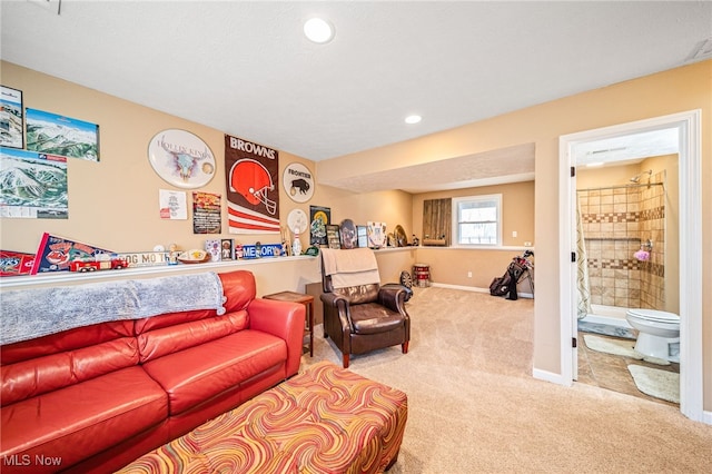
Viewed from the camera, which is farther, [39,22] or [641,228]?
[641,228]

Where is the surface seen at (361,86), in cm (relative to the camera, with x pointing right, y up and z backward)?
(4, 113, -189)

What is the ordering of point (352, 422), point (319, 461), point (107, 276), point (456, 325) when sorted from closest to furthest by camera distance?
1. point (319, 461)
2. point (352, 422)
3. point (107, 276)
4. point (456, 325)

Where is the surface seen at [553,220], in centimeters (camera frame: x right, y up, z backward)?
(166, 14, -212)

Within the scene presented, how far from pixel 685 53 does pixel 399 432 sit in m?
2.82

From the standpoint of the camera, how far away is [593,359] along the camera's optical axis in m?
2.47

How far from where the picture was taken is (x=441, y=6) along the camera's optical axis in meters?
1.23

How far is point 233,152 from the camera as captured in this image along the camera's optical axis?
9.06ft

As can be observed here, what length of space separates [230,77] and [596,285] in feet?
17.6

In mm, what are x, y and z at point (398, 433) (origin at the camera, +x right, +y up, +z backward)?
(218, -999, -1285)

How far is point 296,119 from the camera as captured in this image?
2.42 m

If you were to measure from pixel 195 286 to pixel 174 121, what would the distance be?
1.53 meters

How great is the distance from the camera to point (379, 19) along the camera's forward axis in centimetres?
131

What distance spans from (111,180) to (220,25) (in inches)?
60.4

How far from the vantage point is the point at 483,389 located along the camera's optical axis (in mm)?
2027

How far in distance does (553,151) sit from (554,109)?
0.35 metres

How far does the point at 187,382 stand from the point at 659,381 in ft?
11.6

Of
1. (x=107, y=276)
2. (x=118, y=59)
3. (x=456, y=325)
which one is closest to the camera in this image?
(x=118, y=59)

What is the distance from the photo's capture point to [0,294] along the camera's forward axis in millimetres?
1348

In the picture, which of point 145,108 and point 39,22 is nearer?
point 39,22

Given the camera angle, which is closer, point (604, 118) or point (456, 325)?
point (604, 118)

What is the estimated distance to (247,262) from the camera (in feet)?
8.95

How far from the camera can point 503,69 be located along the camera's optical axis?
171cm
